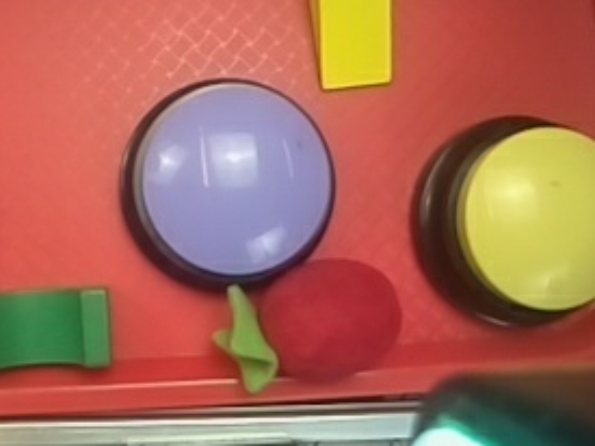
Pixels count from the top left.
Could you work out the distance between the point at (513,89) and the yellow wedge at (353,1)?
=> 8.3 cm
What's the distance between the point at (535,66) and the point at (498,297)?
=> 10.9 cm
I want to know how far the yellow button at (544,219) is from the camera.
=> 29.3 cm
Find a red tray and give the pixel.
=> (141,9)
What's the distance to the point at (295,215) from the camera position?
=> 28.0 cm
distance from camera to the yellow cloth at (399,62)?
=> I can't find the yellow cloth in this picture.
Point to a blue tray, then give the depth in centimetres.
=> No blue tray in view, so I can't say.
